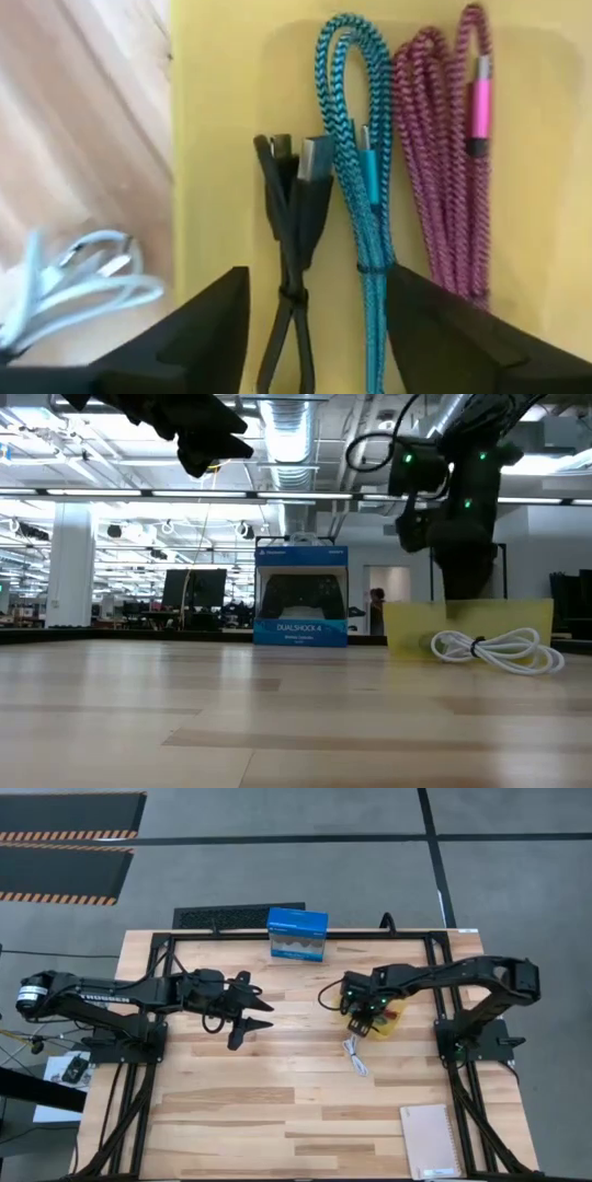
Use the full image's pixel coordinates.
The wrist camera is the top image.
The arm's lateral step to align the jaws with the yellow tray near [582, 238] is 9.3 cm right.
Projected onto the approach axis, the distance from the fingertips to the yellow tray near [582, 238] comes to 3.5 cm.
